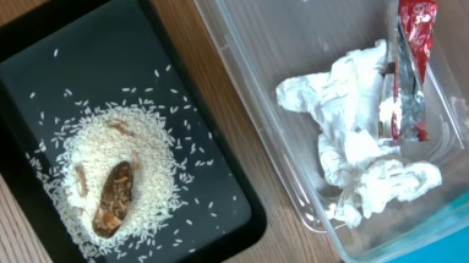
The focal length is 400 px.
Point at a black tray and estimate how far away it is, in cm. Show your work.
Location: (96, 25)
Edge pixels: (16, 197), (198, 95)
Size in the image = sqrt((198 - 16)^2 + (197 - 95)^2) = 209 px
Real size: about 19.2 cm
Distance = focal length * real size / size in the image = 400 * 19.2 / 209 = 36.7 cm
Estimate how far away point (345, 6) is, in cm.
37.7
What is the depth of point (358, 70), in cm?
33.2
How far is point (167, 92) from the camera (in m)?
0.376
